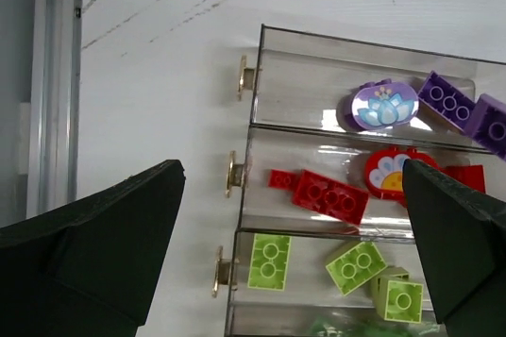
In order to be centred horizontally, the purple brick @ [496, 126] would have to be shifted to the left.
With the purple brick @ [496, 126] as the reference, the lime yellow-green brick @ [355, 262] lies to the left in the picture.
Sliding the purple brick @ [496, 126] over to the lime yellow-green brick @ [355, 262] would move it in the image in this vertical direction: down.
